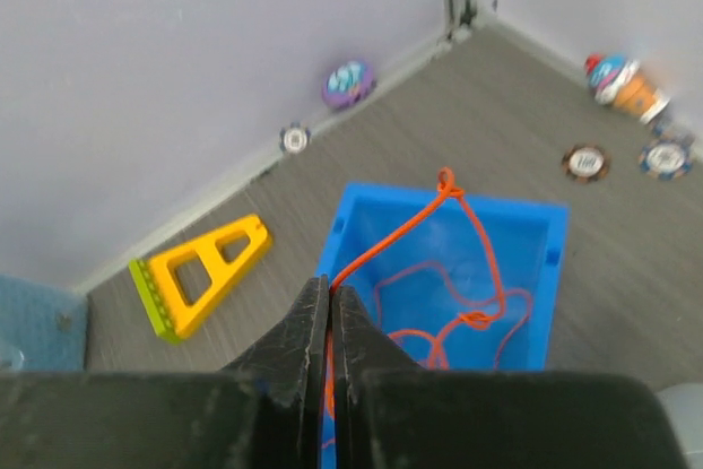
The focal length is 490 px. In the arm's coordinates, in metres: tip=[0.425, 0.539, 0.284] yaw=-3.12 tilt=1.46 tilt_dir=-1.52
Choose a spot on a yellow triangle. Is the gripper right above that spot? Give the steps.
Yellow triangle: pixel (201, 249)
Where the gripper would land: (423, 443)
Error right in the picture ≈ -0.203 m
Error up in the picture ≈ 0.187 m
Picture right, in the arm's axes = (cos(yaw), sin(yaw)) = (cos(-3.12), sin(-3.12)) = (-1.000, -0.022)
Picture up, in the arm's axes = (-sin(yaw), cos(yaw)) = (0.022, -1.000)
Move = error right * picture right + error up * picture up = -0.203 * (-1.000, -0.022) + 0.187 * (0.022, -1.000) = (0.207, -0.183) m
Target = tip + move = (0.425, 0.539) + (0.207, -0.183) = (0.632, 0.356) m
Distance to move = sqrt(0.207^2 + (-0.183)^2) = 0.276 m
Lined up (within 0.02 m)? 0.276 >= 0.02, so no
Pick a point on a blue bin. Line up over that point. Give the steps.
Blue bin: pixel (524, 226)
Where the gripper would land: (423, 443)
Error right in the picture ≈ 0.088 m
Error up in the picture ≈ 0.112 m
Picture right, in the arm's axes = (cos(yaw), sin(yaw)) = (cos(-3.12), sin(-3.12)) = (-1.000, -0.022)
Picture up, in the arm's axes = (-sin(yaw), cos(yaw)) = (0.022, -1.000)
Move = error right * picture right + error up * picture up = 0.088 * (-1.000, -0.022) + 0.112 * (0.022, -1.000) = (-0.086, -0.114) m
Target = tip + move = (0.425, 0.539) + (-0.086, -0.114) = (0.339, 0.425) m
Distance to move = sqrt((-0.086)^2 + (-0.114)^2) = 0.143 m
Already lined up (within 0.02 m)? 0.143 >= 0.02, so no
